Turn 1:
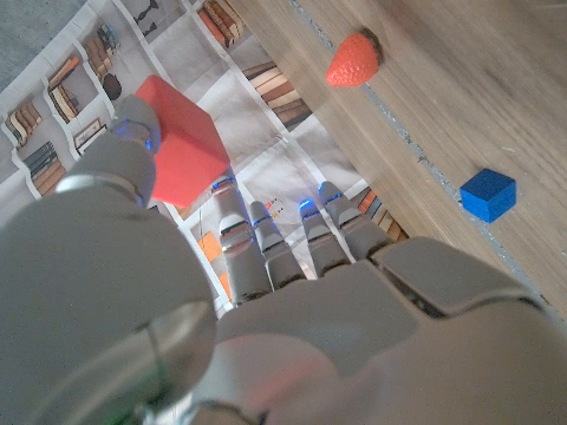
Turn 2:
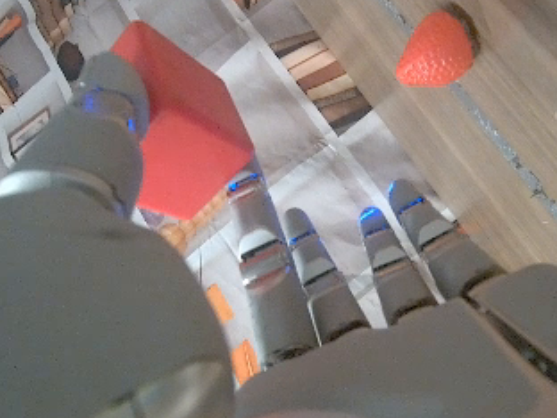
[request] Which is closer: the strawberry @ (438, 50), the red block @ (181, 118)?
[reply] red block
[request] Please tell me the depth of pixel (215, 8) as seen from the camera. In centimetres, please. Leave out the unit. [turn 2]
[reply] 70.8
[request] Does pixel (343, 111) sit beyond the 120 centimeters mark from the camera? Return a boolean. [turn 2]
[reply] False
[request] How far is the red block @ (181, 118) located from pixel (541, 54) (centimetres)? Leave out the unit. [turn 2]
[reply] 17.9
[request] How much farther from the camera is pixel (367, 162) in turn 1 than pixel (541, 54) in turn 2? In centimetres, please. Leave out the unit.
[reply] 27.4
